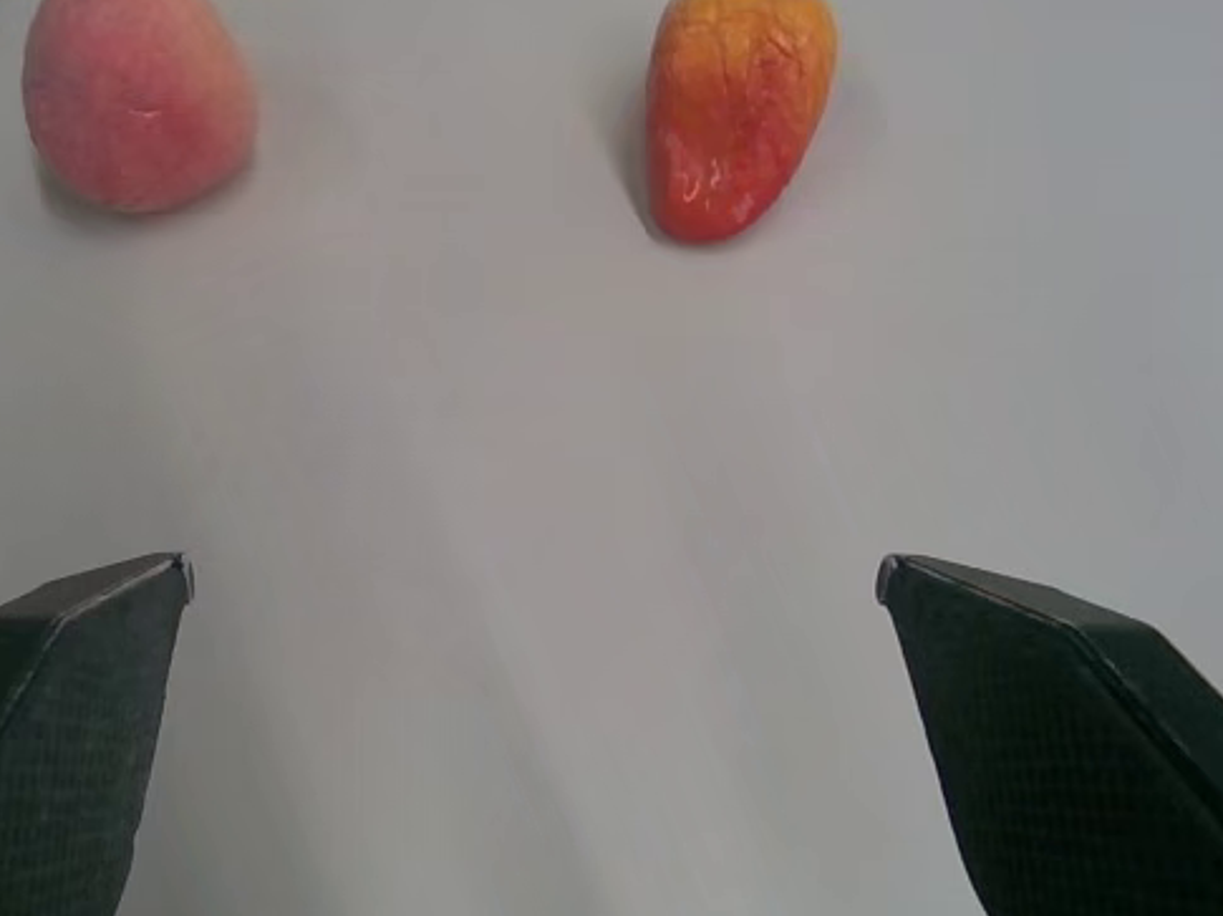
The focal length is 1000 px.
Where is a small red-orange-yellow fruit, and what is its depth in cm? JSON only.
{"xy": [139, 87], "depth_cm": 27.1}
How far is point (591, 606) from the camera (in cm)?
24.4
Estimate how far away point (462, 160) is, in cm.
31.3
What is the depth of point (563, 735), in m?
0.232
